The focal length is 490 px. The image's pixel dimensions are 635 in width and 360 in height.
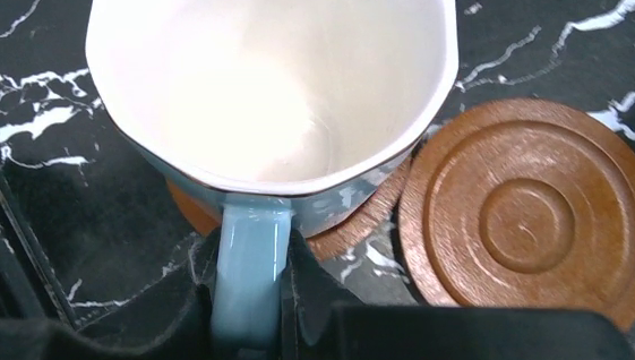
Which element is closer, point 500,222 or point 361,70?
point 361,70

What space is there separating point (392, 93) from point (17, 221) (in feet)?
0.603

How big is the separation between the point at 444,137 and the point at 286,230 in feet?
0.414

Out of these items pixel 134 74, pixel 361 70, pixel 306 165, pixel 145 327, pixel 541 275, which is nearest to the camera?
pixel 145 327

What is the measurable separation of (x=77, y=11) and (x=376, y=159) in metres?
0.199

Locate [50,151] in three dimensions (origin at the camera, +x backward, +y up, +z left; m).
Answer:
(-0.221, 0.014, 0.126)

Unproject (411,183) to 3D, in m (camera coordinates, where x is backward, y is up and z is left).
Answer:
(-0.213, -0.002, -0.040)

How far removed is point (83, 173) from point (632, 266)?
0.793 feet

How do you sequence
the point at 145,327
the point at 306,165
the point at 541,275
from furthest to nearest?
the point at 541,275, the point at 306,165, the point at 145,327

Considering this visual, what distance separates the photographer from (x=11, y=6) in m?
0.233

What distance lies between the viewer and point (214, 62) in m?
0.149

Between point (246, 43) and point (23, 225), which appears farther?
point (23, 225)

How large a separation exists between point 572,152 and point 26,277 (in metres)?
0.248

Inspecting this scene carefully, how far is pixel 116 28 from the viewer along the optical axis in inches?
4.27

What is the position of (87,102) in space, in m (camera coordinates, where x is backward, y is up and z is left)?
(-0.226, 0.037, 0.110)

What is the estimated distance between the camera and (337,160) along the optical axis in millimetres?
162

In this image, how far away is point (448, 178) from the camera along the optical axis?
0.709 ft

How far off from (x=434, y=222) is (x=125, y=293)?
0.139 m

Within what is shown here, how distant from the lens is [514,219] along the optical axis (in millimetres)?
218

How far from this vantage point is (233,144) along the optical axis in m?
0.161

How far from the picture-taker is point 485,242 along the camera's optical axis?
0.214 m

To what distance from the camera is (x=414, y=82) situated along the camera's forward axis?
0.397 ft

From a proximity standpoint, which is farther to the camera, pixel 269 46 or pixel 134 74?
pixel 269 46
